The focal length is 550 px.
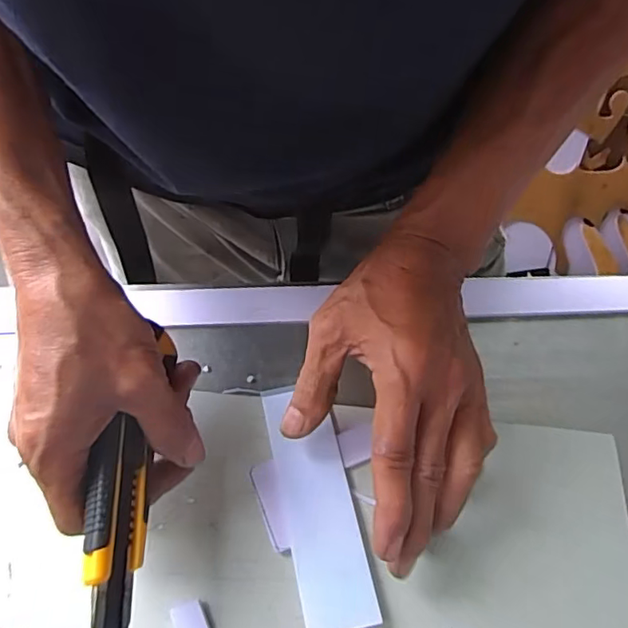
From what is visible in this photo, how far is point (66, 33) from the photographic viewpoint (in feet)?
0.688

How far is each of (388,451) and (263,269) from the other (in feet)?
0.795

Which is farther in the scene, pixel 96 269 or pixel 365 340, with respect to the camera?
pixel 365 340

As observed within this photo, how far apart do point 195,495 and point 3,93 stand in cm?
22.8

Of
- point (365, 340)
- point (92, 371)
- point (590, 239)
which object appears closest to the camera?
point (92, 371)

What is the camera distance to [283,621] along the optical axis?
0.285 metres

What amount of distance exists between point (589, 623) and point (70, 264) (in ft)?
1.025

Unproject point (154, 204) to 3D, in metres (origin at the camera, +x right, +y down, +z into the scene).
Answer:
(-0.116, -0.080, 0.402)

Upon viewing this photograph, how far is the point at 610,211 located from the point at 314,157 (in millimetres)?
1117

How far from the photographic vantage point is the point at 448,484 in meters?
0.279

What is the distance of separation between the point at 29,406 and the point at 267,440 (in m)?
0.135

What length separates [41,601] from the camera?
290mm

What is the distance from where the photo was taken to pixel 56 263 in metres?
0.244

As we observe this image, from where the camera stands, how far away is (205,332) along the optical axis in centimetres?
37.3

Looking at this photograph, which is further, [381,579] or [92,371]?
[381,579]

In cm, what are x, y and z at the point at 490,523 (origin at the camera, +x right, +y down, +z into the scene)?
(9.8, 11.6, 31.0)

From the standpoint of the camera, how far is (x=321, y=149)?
0.279 meters

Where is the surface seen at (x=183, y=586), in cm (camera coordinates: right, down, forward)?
(-6.9, 14.3, 29.2)

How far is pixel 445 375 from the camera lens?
0.880ft

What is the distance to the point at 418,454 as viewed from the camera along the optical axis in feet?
0.885

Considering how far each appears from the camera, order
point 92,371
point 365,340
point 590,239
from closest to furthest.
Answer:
1. point 92,371
2. point 365,340
3. point 590,239

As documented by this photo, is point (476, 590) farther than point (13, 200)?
Yes

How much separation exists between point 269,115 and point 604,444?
0.273 meters
